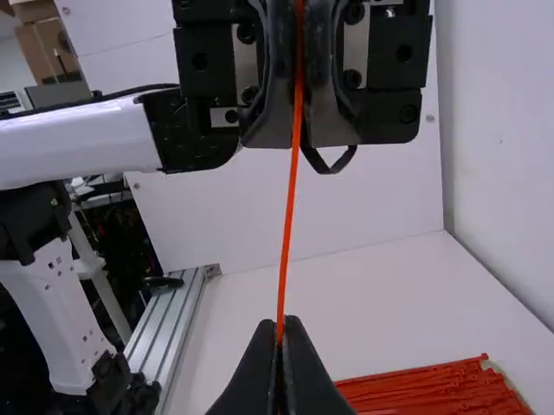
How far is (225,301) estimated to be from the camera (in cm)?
82.7

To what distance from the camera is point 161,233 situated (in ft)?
2.923

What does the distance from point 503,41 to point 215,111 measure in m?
0.639

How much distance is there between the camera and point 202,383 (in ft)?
2.018

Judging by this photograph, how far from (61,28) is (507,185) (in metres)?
2.531

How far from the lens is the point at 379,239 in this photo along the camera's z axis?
35.65 inches

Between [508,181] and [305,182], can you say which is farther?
[305,182]

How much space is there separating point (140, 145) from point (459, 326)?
0.617 meters

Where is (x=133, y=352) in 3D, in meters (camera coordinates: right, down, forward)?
(-0.292, 0.285, 0.681)

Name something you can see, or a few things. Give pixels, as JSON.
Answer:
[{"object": "strap", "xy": [290, 199]}]

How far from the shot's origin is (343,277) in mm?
814

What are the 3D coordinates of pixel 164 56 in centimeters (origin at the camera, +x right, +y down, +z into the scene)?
(-24.3, -33.4, 72.5)

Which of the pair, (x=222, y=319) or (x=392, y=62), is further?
(x=222, y=319)

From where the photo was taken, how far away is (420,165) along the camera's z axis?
0.837m

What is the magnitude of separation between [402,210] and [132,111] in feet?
2.539

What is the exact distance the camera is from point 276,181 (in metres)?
0.836

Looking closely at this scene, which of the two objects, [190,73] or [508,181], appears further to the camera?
[508,181]

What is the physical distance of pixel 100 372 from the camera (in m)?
0.426
